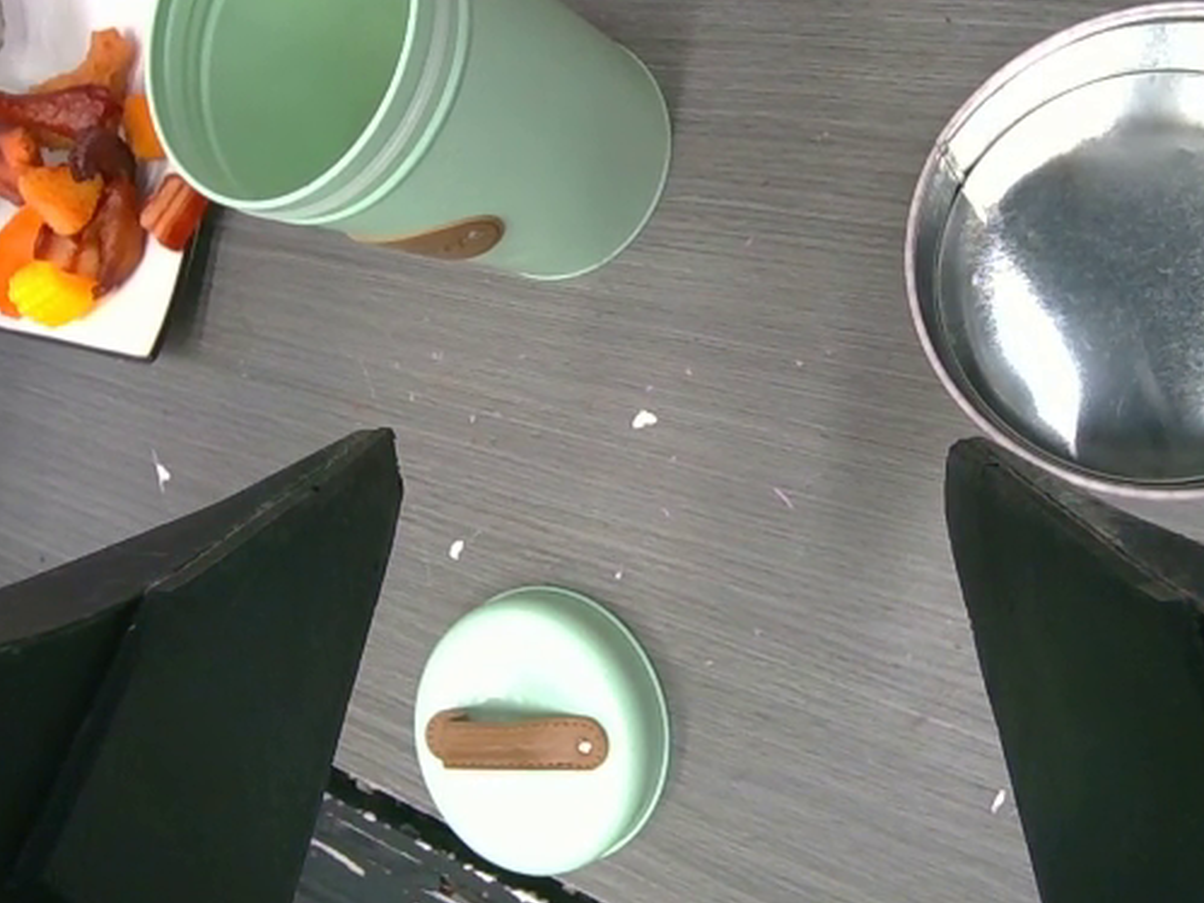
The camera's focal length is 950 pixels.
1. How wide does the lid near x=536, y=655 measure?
Around 0.104 m.
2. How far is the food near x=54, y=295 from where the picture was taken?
Around 0.476 m.
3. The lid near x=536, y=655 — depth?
Around 0.367 m.
